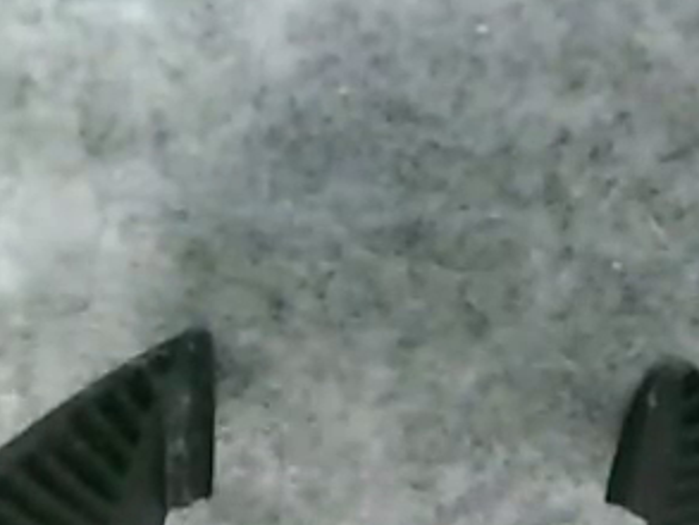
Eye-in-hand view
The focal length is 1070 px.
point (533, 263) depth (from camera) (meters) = 0.117
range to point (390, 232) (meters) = 0.115
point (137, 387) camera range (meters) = 0.108
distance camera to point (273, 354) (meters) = 0.120
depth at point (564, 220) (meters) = 0.115
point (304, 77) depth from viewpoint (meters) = 0.107
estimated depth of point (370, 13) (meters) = 0.105
